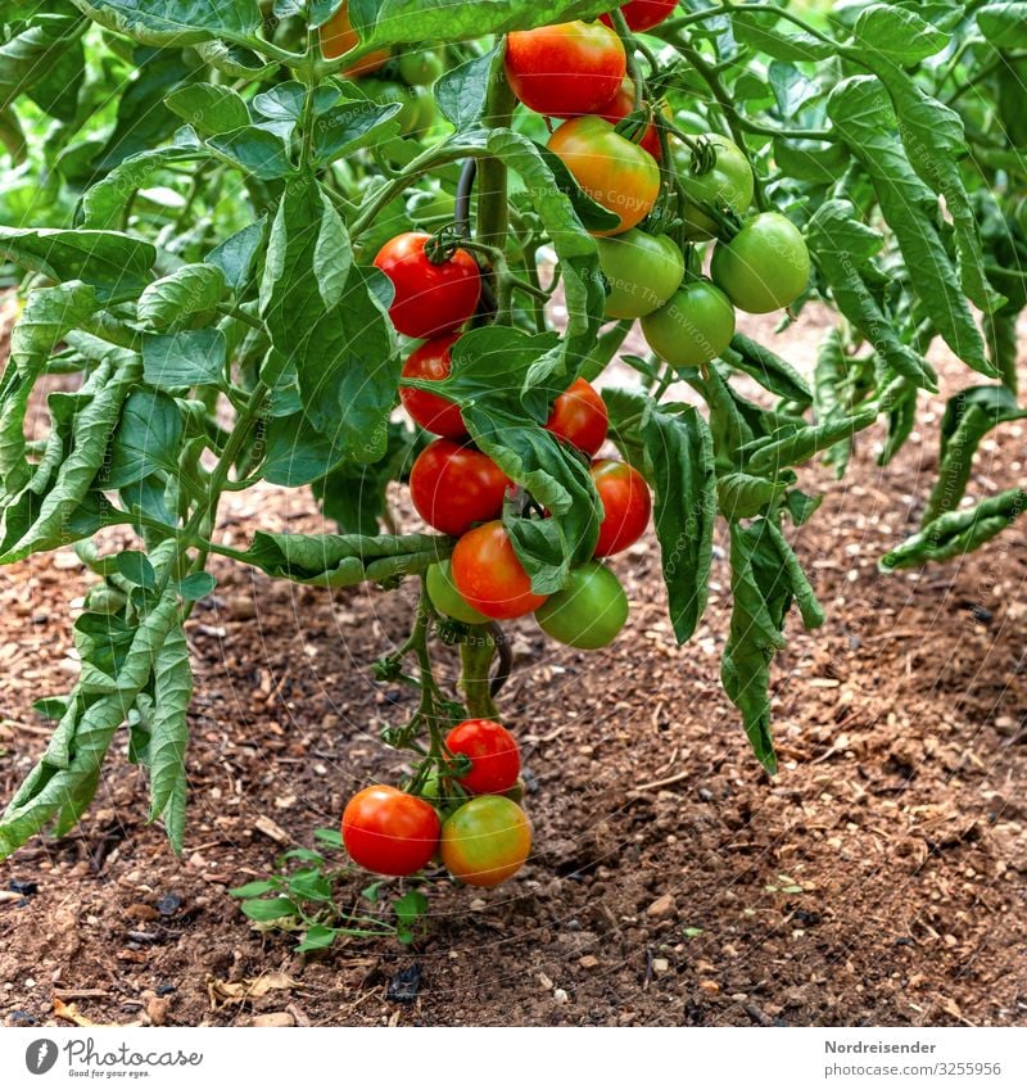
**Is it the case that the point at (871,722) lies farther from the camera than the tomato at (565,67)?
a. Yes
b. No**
a

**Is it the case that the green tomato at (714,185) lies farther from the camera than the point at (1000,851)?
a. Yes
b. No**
b

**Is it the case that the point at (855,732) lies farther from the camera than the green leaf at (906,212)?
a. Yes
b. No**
a

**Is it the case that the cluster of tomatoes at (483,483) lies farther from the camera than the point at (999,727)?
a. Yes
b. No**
b

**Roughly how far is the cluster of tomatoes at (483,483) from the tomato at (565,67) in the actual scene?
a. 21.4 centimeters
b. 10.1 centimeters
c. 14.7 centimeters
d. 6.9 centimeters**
a

